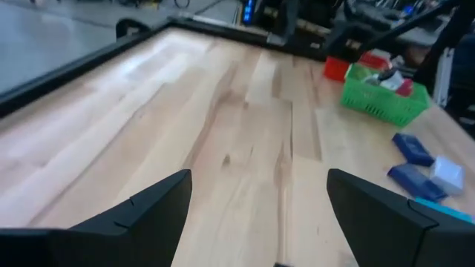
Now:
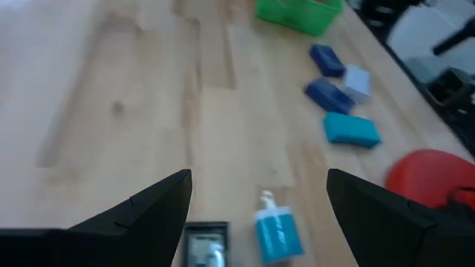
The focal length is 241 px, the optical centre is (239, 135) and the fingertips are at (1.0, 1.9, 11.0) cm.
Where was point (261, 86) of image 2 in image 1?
[345, 162]
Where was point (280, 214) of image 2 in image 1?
out of view
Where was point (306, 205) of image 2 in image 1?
out of view
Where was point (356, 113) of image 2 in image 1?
[448, 205]
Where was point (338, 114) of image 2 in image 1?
[425, 201]
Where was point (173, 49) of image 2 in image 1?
[272, 122]
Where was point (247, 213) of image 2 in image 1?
out of view
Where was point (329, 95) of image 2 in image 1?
[415, 181]
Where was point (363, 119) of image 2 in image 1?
[457, 210]
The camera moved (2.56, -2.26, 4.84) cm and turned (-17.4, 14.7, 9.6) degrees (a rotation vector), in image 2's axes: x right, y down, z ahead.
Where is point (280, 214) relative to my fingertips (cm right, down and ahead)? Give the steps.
In image 1: out of view, so can't triangulate
Depth by eye ≈ 17.6 cm
Right of the camera = (x - centre x) × depth / focal length = (280 - 239) × 17.6 / 241 = 3.0 cm
Down from the camera = (y - centre y) × depth / focal length = (214 - 135) × 17.6 / 241 = 5.8 cm
From the fingertips = (right, down, depth) - fingertips = (3.0, 5.8, 17.6) - (1.0, 1.9, 11.0) = (2.0, 3.9, 6.6) cm
Would closing now pinch that exact spot? no
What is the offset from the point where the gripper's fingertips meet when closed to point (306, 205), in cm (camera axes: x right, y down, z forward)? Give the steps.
In image 1: out of view, so can't triangulate
Depth by eye ≈ 21.2 cm
Right of the camera = (x - centre x) × depth / focal length = (306 - 239) × 21.2 / 241 = 5.9 cm
Down from the camera = (y - centre y) × depth / focal length = (205 - 135) × 21.2 / 241 = 6.2 cm
From the fingertips = (right, down, depth) - fingertips = (5.9, 6.2, 21.2) - (1.0, 1.9, 11.0) = (4.9, 4.3, 10.2) cm
Would closing now pinch that exact spot? no
